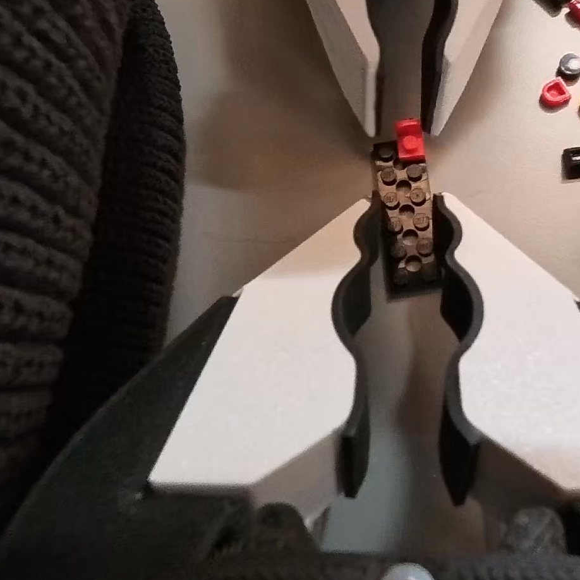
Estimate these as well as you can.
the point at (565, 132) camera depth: 13.8 centimeters
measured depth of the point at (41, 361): 9.0 centimeters
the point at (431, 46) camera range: 12.8 centimeters
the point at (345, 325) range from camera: 10.0 centimeters
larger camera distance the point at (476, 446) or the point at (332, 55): The point at (332, 55)
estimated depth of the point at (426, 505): 13.5 centimeters
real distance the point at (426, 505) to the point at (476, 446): 7.6 centimeters
